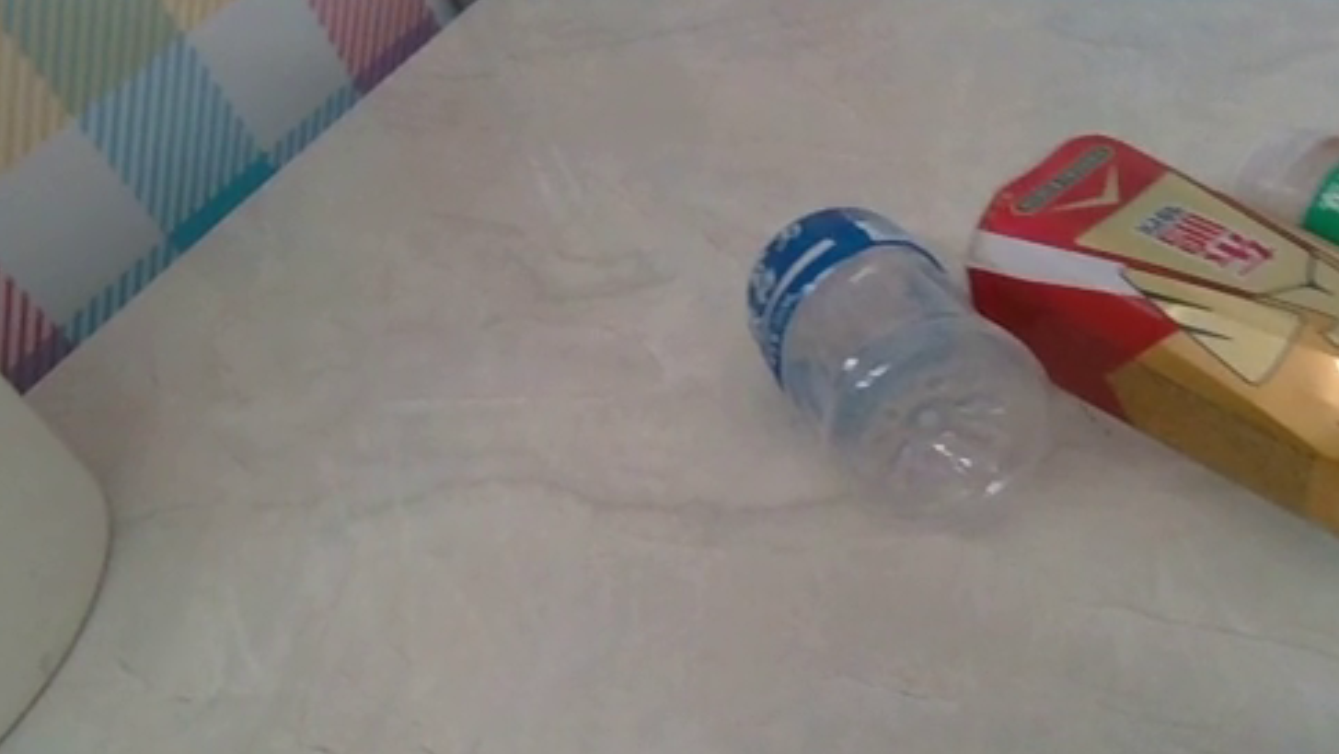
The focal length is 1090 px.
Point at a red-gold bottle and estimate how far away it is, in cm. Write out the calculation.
Pixel: (1235, 343)
Opposite edges: (1178, 449), (1283, 227)
Apparent size = √((1283 − 1178)² + (449 − 227)²) = 246 px
Physical size ≈ 6.5 cm
Depth = focal length × physical size / apparent size = 1090 × 6.5 / 246 = 28.8 cm
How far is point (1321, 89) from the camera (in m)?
0.420
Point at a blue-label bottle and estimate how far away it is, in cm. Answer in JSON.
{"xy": [893, 357], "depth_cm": 28.7}
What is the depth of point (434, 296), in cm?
51.8
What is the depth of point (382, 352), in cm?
50.2
